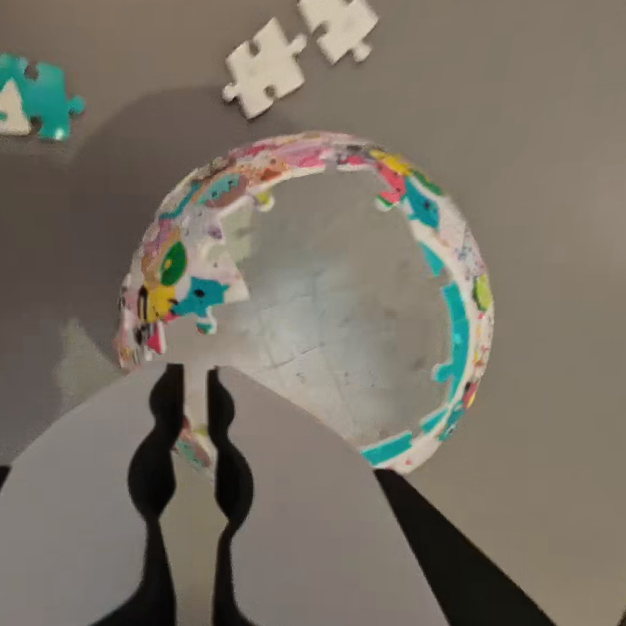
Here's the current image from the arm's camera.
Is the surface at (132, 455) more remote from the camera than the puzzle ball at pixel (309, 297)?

No.

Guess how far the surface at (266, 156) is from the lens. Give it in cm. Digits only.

17.9

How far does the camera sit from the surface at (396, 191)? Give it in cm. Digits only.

17.7

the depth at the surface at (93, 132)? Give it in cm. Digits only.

24.6

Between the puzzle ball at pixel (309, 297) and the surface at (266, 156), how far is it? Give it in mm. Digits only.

46

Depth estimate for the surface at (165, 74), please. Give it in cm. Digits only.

25.5

